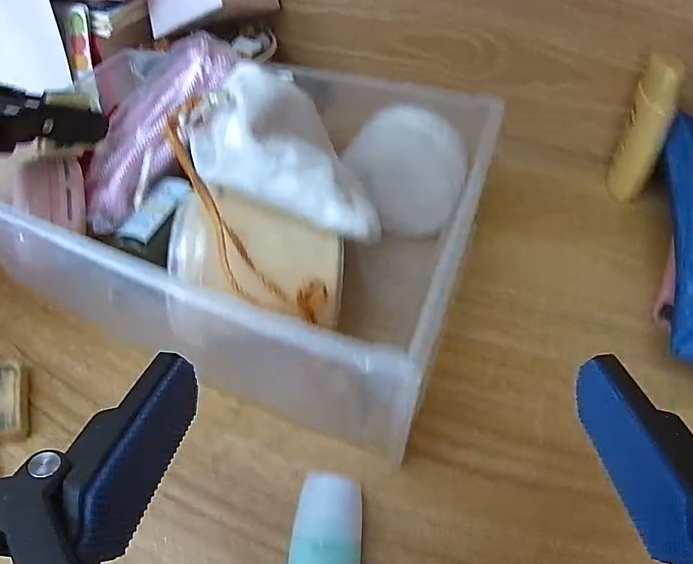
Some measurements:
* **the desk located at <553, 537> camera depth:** 16.7 centimeters
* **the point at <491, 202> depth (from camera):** 30.0 centimeters
